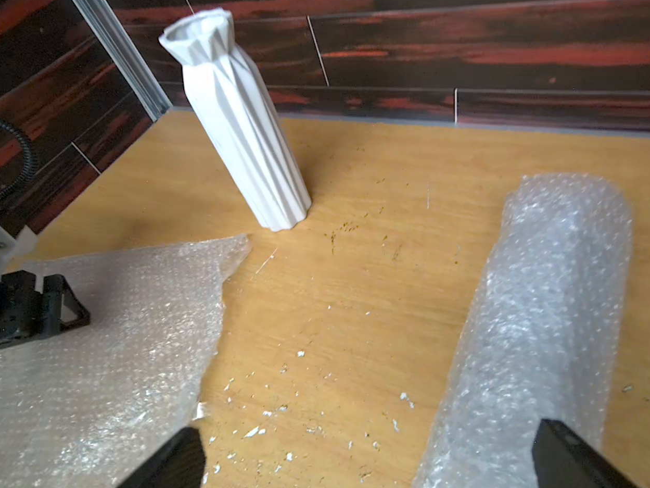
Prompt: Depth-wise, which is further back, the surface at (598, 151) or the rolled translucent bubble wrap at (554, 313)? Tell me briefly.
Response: It's the surface at (598, 151).

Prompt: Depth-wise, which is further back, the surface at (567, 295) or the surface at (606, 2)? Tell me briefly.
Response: It's the surface at (606, 2).

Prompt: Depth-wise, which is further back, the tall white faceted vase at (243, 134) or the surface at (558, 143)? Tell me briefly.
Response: It's the surface at (558, 143).

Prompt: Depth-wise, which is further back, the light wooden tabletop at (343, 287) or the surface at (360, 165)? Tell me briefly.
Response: It's the surface at (360, 165).

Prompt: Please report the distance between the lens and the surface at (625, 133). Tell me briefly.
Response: Approximately 448mm.

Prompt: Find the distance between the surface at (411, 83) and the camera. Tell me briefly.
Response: About 553mm from the camera.

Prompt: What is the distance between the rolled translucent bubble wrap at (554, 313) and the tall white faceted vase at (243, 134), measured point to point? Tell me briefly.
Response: It's about 336mm.

